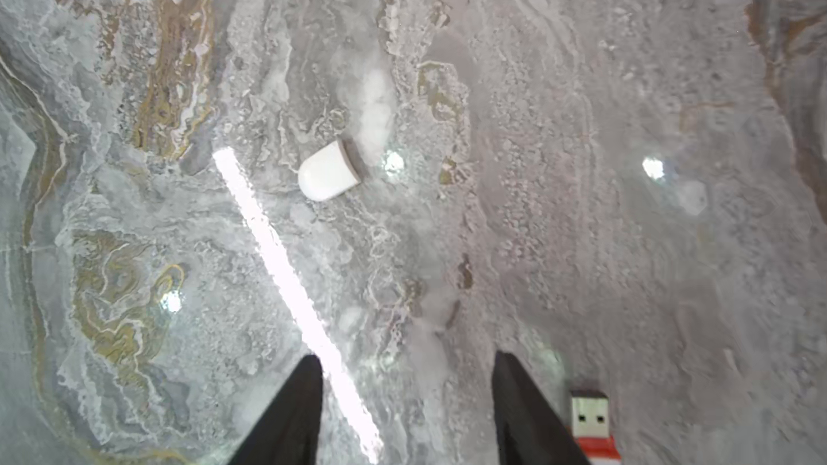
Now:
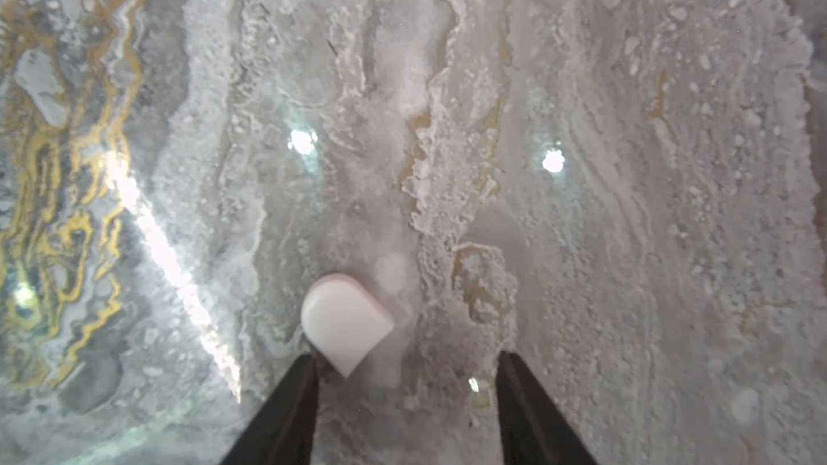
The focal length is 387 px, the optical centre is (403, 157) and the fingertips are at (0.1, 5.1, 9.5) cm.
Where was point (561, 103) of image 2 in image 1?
out of view
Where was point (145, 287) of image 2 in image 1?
[224, 97]
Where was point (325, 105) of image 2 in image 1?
out of view
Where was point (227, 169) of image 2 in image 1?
[268, 21]
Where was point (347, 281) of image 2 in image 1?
[345, 90]
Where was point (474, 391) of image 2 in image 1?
[439, 171]
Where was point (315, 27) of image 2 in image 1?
out of view
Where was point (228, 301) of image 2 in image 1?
[271, 105]
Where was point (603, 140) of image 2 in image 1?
out of view
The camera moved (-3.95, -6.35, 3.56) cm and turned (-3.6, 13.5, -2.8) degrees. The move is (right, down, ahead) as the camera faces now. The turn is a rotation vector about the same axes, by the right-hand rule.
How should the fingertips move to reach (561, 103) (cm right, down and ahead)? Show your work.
Same point in image 1: out of view, so can't triangulate
Depth ≈ 10.5 cm
Right of the camera = (x - centre x) × depth / focal length = (561 - 403) × 10.5 / 387 = 4.3 cm
Down from the camera = (y - centre y) × depth / focal length = (103 - 157) × 10.5 / 387 = -1.5 cm
From the fingertips = (right, down, depth) - fingertips = (4.3, -1.5, 10.5) - (0.1, 5.1, 9.5) = (4.2, -6.6, 1.0) cm
Would the fingertips close on that exact spot? no
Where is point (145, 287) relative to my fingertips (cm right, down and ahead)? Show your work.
Same point in image 1: (224, 97)
Lens distortion: small
Without the rotation = (224, 97) rotated by (3.6, -13.5, 2.8) degrees = (98, 47)
Disparity in y = 47 - 287 = -240 px
Pixels from centre = 47 - 157 = -110 px
Depth = (focal length × move down - pixels from centre × move ahead) / disparity = (387 × (-6.35) - (-110) × 3.56) / (-240) = (-2457.45 - (-391.6)) / (-240) = -2065.85 / (-240) = 8.6 cm
Right of the camera ≈ -5.8 cm
Down from the camera ≈ 2.7 cm
From the fingertips = (right, down, depth) - fingertips = (-5.8, 2.7, 8.6) - (0.1, 5.1, 9.5) = (-5.9, -2.4, -0.9) cm
Would the fingertips close on that exact spot? no
